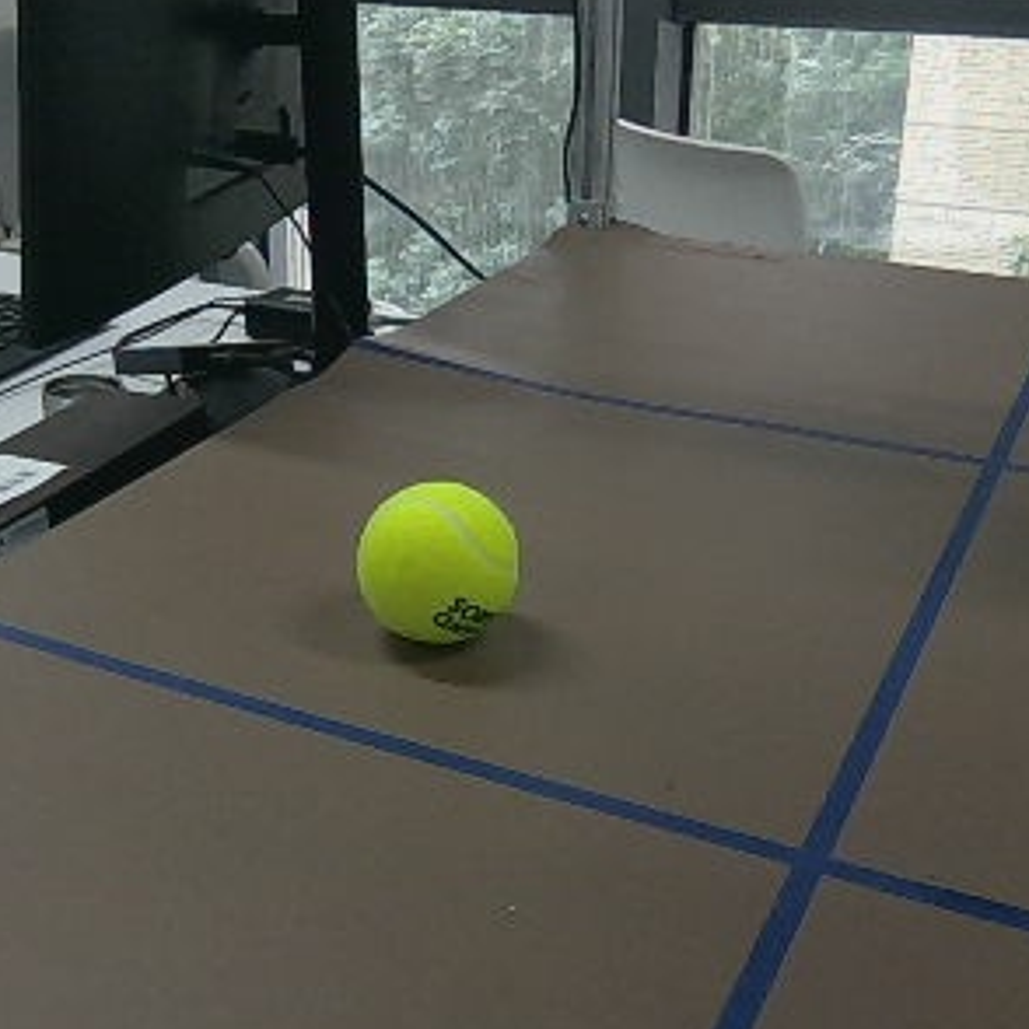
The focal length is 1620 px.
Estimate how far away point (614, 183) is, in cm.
137.0
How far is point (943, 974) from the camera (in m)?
0.50
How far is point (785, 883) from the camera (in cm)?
53.9
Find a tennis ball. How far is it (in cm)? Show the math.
Position in the image: (435, 565)
Opposite edges: (358, 563), (516, 563)
Size in pixels = 516 - 358 = 158 px
True size ≈ 6.6 cm
Distance = focal length * true size / size in pixels = 1620 * 6.6 / 158 = 67.7 cm
